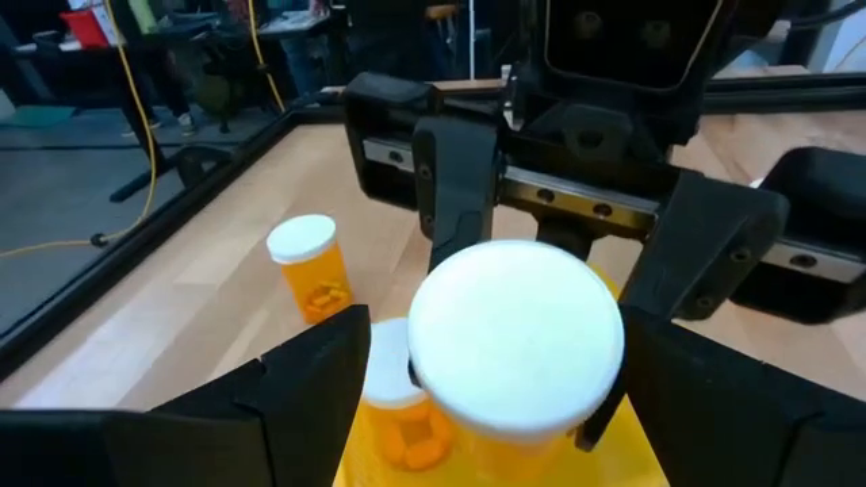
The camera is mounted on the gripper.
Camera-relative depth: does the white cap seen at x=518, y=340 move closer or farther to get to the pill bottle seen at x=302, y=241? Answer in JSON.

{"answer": "farther"}

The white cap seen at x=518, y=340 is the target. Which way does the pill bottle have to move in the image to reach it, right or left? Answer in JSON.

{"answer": "right"}

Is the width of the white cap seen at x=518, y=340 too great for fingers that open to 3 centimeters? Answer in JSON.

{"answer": true}

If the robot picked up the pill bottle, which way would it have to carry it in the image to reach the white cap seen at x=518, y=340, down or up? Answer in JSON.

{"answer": "down"}

